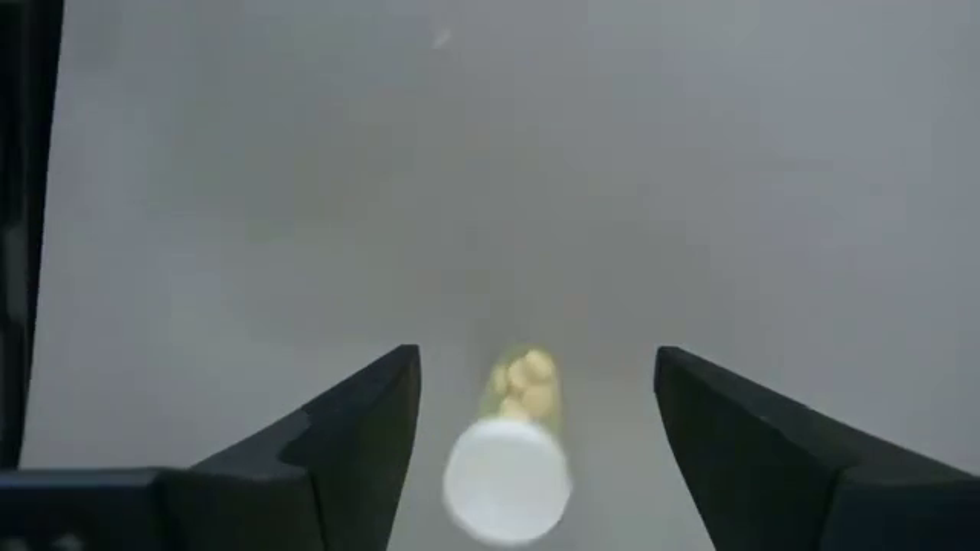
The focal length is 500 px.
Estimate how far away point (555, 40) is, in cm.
13.3
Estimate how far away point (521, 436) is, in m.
0.101
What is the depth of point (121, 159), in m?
0.175
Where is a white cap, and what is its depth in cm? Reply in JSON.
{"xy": [506, 476], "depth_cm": 10.2}
